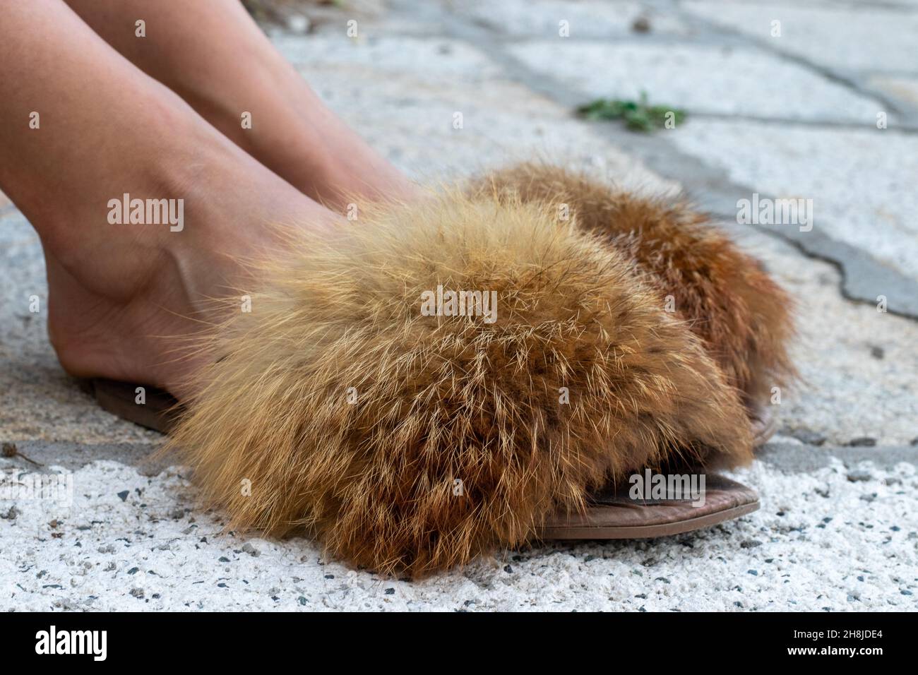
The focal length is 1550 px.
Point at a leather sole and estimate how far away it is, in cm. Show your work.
Position in the image: (554, 528)
Endpoints: (92, 390), (758, 506)
Size in the image = √((758 - 92)² + (506 - 390)²) = 676 px
True size ≈ 23.0 cm
Depth = focal length × true size / size in the image = 1550 × 23.0 / 676 = 52.7 cm
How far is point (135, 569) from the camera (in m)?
0.50
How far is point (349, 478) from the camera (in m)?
0.51
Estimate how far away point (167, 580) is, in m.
0.50
